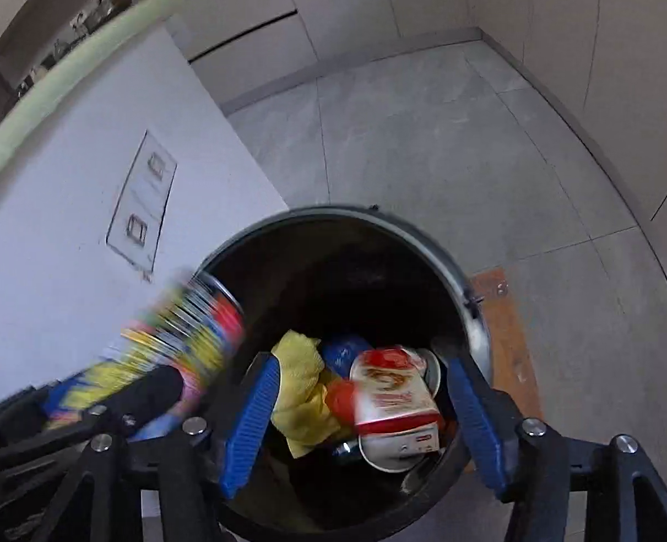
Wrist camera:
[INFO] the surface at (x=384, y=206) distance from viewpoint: 42.8 in
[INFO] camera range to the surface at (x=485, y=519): 23.3 in
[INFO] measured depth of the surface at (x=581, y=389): 25.0 in
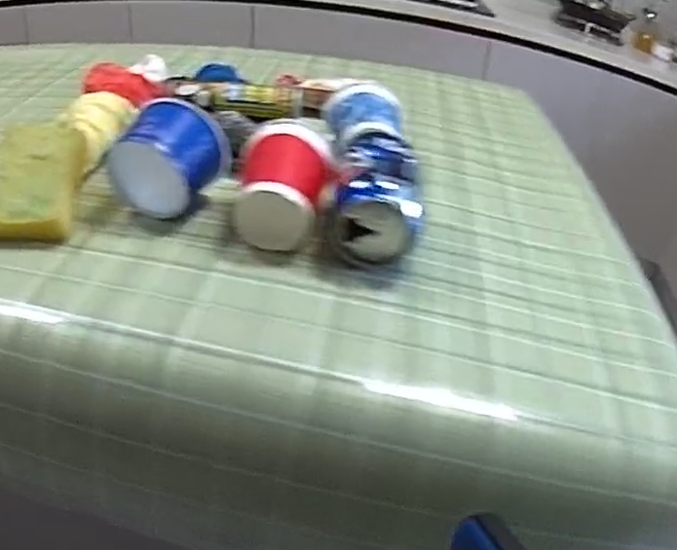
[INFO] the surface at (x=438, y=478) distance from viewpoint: 11.8 in
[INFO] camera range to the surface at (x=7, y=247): 14.5 in
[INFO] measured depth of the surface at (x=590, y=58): 70.5 in
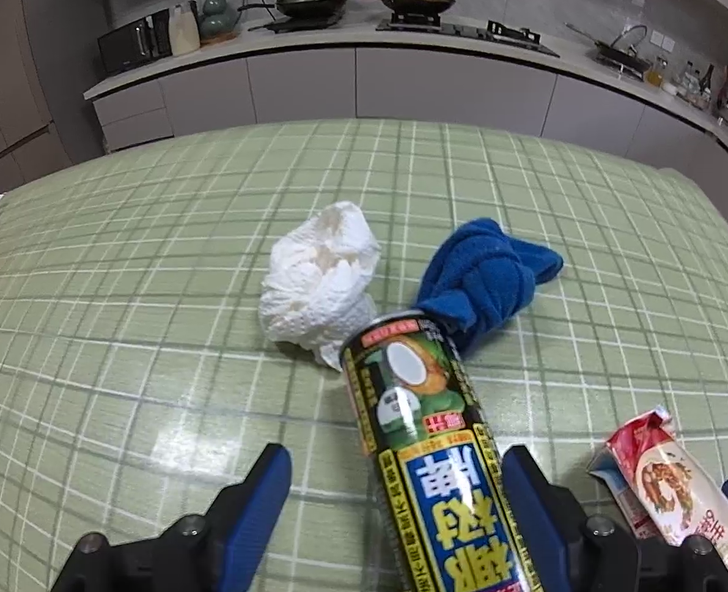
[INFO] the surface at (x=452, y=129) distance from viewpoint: 15.3 in
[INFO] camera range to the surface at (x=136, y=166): 14.9 in
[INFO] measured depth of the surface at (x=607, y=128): 49.0 in
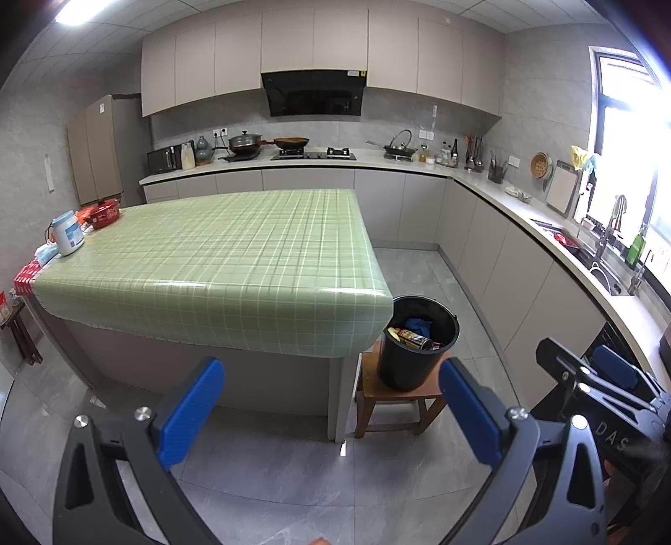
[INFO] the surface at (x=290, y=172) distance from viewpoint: 76.6 in
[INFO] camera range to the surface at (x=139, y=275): 20.2 in
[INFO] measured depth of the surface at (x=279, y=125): 84.6 in
